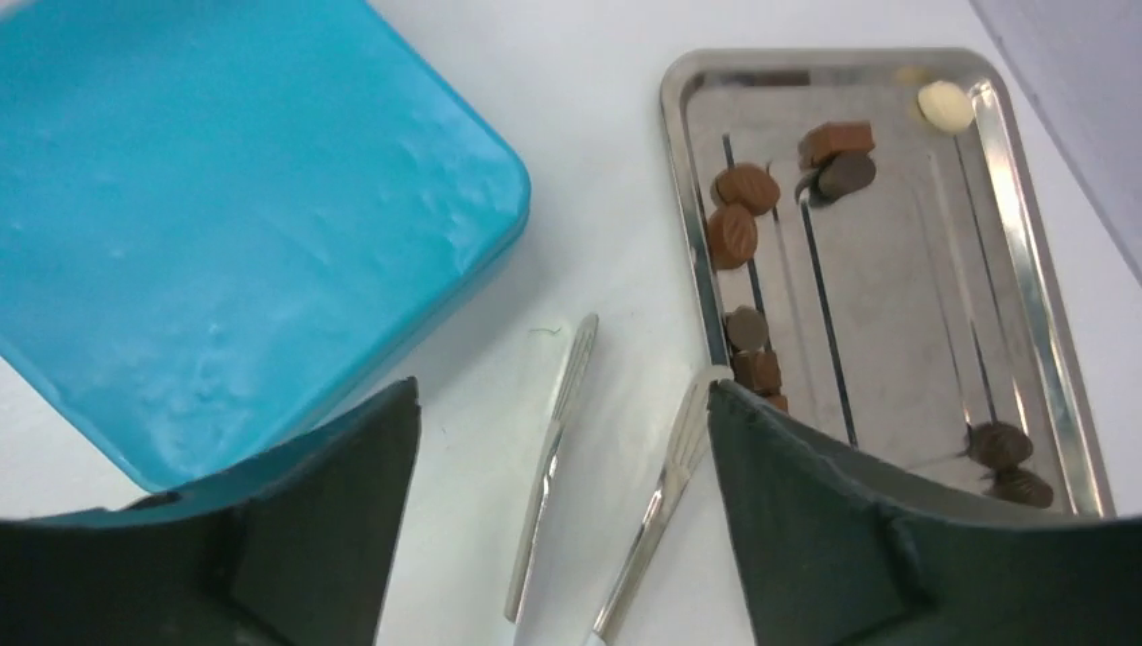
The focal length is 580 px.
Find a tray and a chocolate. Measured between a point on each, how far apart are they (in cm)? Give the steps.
Tray: at (897, 276), depth ~ 36.2 cm
Chocolate: at (731, 228), depth ~ 32.4 cm
Difference in the image plane ~ 11.7 cm
Depth difference = 36.2 - 32.4 = 3.8 cm
Distance = sqrt(difference in the image plane**2 + depth difference**2) = sqrt(11.7**2 + 3.8**2) = 12.3 cm
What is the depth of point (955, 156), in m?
0.386
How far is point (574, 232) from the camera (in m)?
0.319
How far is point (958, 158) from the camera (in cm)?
38.6
